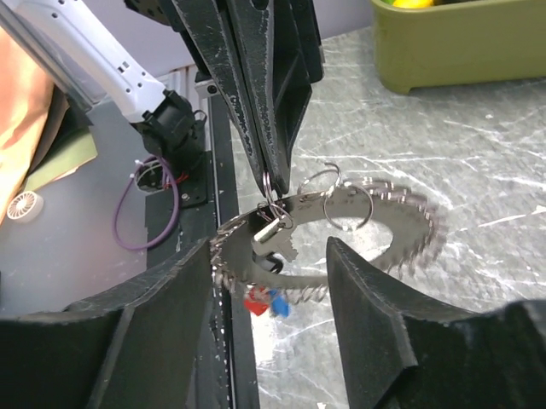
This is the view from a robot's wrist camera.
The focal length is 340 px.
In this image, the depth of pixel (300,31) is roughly 7 inches.
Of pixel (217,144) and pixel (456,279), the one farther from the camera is pixel (217,144).
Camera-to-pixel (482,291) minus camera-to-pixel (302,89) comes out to 9 inches.
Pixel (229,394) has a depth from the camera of 16 inches.
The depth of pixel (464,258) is 17 inches.
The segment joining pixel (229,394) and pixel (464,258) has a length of 14 inches.
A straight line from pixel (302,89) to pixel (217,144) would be 18 inches long.
